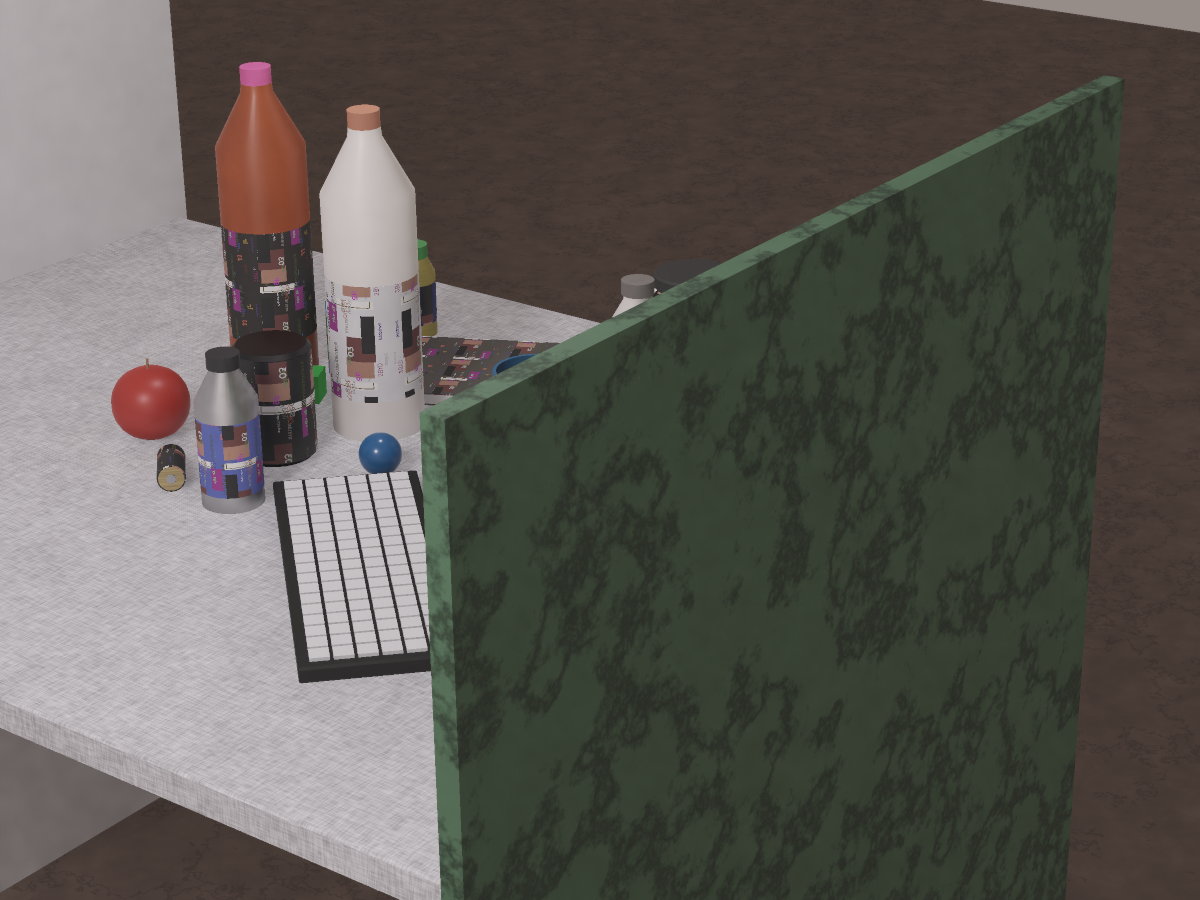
The keyboard near column 355, row 574 is at a depth of 2.10 m.
In camera coordinates, the bottle near column 372, row 286 has a depth of 2.33 m.
Of the two, the can near column 282, row 393 and the spot at pixel column 875, row 319, the one nearest the camera is the spot at pixel column 875, row 319.
Relative to the camera, the spot at pixel column 365, row 572 sits at a depth of 2.11 m.
Measured from the camera, the spot at pixel column 187, row 668 is 1.99 m away.
The Euclidean distance from the keyboard near column 355, row 574 to the spot at pixel column 187, row 668 measures 0.18 m.
The estimated depth of the spot at pixel column 131, row 394 from the camera is 2.36 m.
